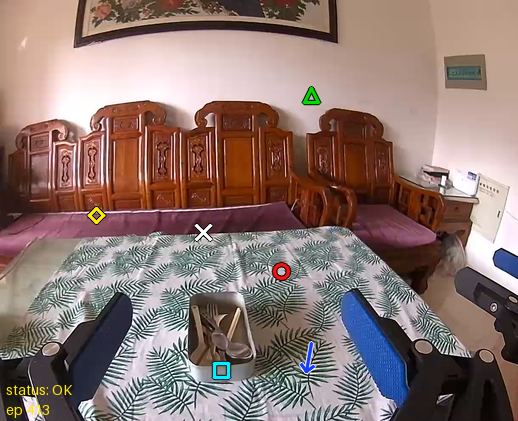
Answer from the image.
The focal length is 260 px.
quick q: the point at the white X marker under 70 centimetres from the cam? No
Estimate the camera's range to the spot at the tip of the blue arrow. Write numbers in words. Forty-three centimetres
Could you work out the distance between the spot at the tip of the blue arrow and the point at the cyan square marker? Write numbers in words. Seventeen centimetres
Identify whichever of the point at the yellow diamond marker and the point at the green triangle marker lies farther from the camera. The point at the green triangle marker
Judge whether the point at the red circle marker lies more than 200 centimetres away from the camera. No
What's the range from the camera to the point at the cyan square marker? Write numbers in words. Thirty-eight centimetres
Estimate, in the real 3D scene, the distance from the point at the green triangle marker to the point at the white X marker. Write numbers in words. One hundred fifteen centimetres
